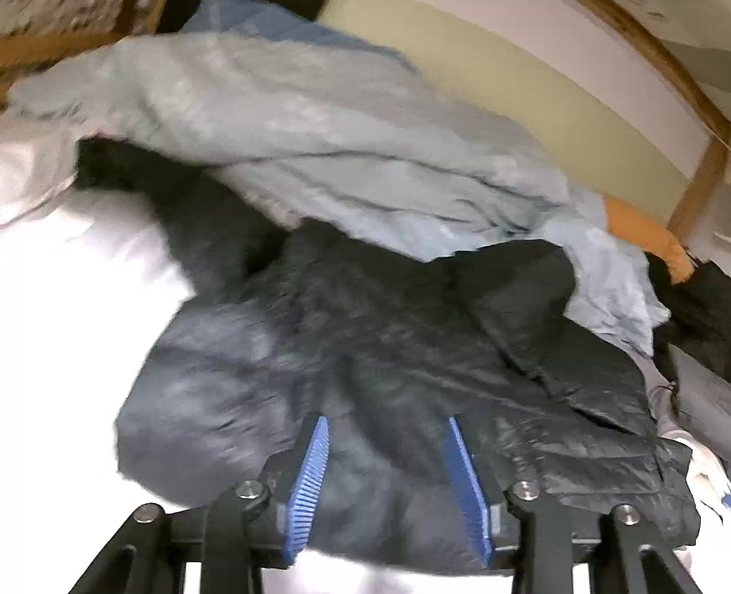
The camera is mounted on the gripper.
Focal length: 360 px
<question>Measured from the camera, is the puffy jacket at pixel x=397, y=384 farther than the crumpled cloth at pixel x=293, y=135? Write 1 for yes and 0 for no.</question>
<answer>0</answer>
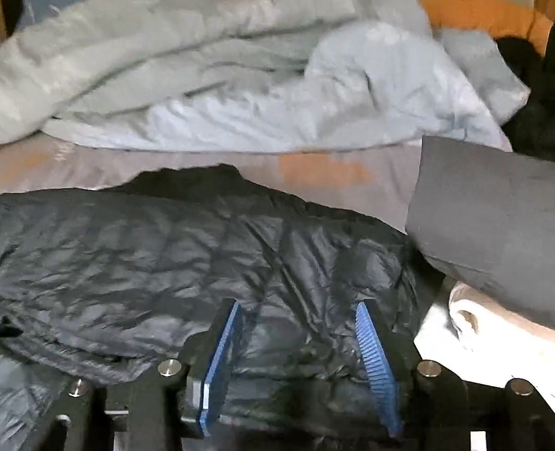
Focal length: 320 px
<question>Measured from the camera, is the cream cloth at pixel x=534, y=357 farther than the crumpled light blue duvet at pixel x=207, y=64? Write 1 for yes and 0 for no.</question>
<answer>0</answer>
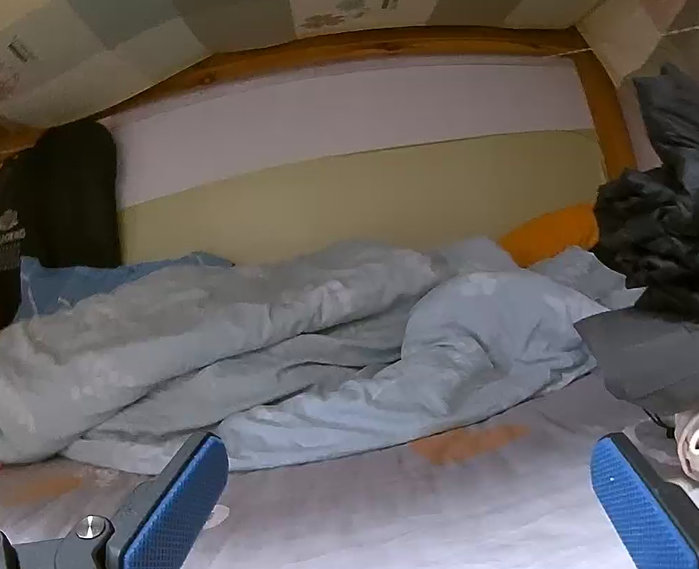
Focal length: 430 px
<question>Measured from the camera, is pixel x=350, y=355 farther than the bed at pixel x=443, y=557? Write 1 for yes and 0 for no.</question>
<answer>1</answer>
